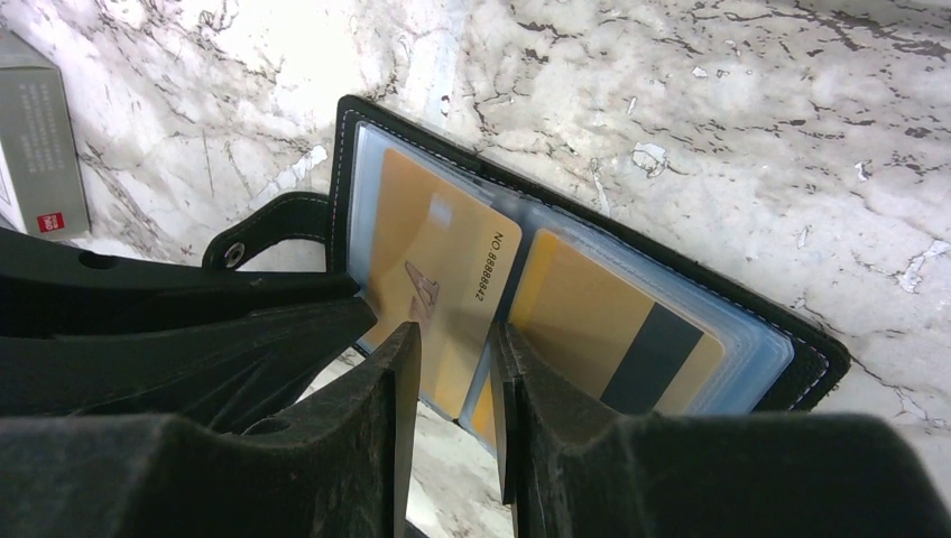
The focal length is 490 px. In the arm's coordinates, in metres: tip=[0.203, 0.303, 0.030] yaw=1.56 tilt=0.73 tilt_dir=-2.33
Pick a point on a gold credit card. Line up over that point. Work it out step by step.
Gold credit card: at (446, 240)
Going straight down, the gripper lands at: (473, 320)
Error right in the image ≈ -0.010 m
Error up in the image ≈ 0.026 m
Image right, in the arm's axes = (cos(yaw), sin(yaw)) = (cos(1.56), sin(1.56)) = (0.011, 1.000)
Image up, in the arm's axes = (-sin(yaw), cos(yaw)) = (-1.000, 0.011)
Move = error right · image right + error up · image up = -0.010 · (0.011, 1.000) + 0.026 · (-1.000, 0.011) = (-0.026, -0.010) m
Target = tip + move = (0.203, 0.303) + (-0.026, -0.010) = (0.177, 0.293) m
Distance to move = √((-0.026)² + (-0.010)²) = 0.028 m
Lined up before moving (within 0.02 m)? 0.028 ≥ 0.02, so no
